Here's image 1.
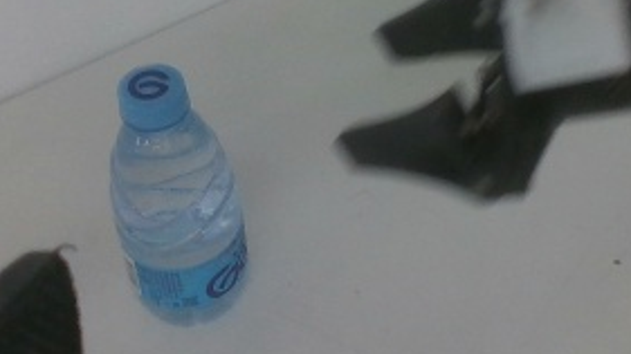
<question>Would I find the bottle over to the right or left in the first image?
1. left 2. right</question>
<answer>1</answer>
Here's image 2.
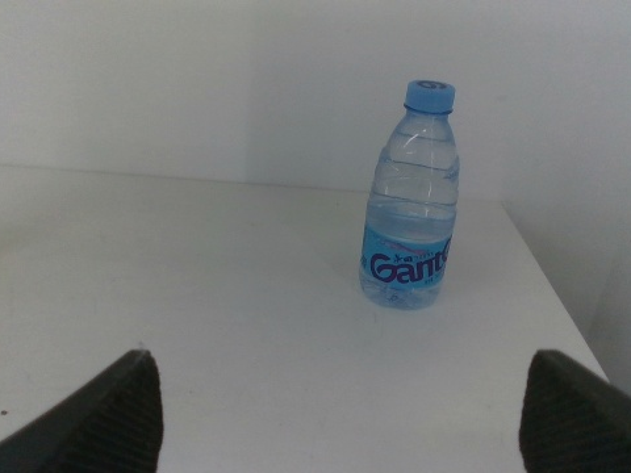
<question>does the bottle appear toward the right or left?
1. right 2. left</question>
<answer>1</answer>
